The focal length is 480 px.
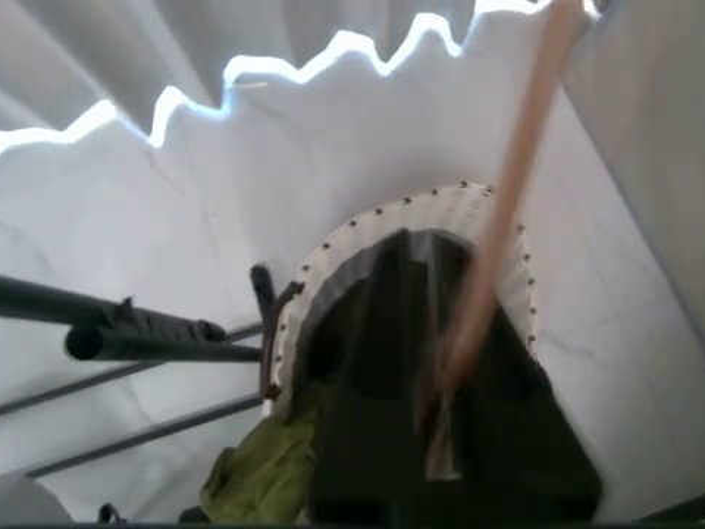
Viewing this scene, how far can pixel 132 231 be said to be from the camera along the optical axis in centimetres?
109.5

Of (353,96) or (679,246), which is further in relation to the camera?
(353,96)

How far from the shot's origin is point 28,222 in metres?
1.103

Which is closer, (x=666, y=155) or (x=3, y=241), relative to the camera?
(x=666, y=155)

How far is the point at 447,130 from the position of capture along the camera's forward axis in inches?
44.31

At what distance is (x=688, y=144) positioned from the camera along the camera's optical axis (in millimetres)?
888

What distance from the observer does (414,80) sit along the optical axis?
1.151 m

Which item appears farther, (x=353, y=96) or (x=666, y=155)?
(x=353, y=96)

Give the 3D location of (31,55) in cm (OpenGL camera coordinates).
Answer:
(-58.8, 38.5, -89.8)

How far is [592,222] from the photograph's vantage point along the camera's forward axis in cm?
107.1

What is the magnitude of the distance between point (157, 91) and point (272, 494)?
90.3 cm

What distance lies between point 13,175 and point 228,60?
0.559m

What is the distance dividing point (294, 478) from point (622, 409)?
31.15 inches

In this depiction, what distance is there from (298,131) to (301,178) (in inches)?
4.59

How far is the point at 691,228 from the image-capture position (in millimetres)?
936

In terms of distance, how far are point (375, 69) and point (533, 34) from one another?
1.362 feet

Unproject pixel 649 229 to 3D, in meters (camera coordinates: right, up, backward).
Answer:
(0.681, 0.079, -1.040)

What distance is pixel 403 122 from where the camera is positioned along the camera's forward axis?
3.713 ft

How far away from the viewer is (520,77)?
1.145 m

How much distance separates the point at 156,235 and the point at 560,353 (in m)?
0.937

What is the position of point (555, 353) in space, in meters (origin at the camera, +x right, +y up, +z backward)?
(0.448, -0.196, -1.017)
